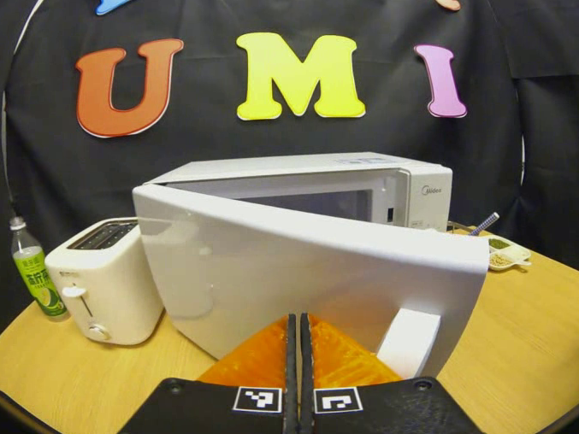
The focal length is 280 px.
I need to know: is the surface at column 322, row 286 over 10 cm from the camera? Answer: yes
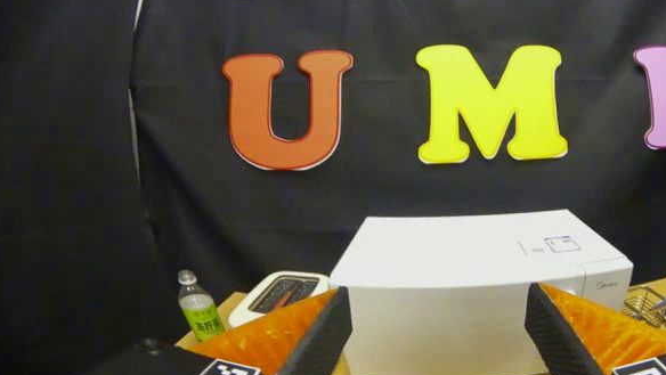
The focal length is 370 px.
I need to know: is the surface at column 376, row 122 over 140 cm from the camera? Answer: no
